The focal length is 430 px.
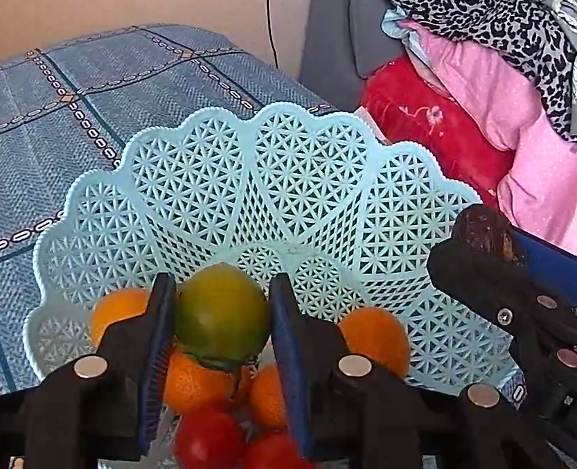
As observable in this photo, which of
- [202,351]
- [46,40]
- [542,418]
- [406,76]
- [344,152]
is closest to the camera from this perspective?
[542,418]

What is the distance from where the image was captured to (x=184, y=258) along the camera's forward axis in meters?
0.23

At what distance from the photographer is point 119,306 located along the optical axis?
15.4 centimetres

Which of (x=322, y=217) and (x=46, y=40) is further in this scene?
(x=46, y=40)

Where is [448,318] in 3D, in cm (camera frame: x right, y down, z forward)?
(8.2, 4.3, 20.4)

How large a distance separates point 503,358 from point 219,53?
1.227 ft

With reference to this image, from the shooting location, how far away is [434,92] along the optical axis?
49.20 inches

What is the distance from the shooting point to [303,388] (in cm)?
8.2

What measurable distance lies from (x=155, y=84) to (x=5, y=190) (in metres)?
0.16

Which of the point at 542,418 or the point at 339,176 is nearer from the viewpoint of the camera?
the point at 542,418

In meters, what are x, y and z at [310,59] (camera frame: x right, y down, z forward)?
(0.098, -0.655, 1.524)

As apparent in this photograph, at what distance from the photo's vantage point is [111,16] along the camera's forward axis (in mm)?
970

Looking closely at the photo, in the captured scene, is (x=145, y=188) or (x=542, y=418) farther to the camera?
(x=145, y=188)

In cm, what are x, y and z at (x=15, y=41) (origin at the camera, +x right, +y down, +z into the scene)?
(-67.6, -47.5, 82.9)

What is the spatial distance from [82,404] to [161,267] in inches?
6.07

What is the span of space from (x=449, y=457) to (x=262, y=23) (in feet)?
4.84

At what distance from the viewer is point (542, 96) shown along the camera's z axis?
940 millimetres

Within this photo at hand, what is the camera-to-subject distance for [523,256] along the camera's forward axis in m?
0.16

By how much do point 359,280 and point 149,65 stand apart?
11.43 inches

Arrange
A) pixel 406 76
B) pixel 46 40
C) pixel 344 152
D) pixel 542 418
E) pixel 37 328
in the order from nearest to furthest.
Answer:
pixel 542 418 < pixel 37 328 < pixel 344 152 < pixel 46 40 < pixel 406 76

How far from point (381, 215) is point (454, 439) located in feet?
0.59

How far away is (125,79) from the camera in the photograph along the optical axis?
35.1 centimetres

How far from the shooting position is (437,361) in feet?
0.63
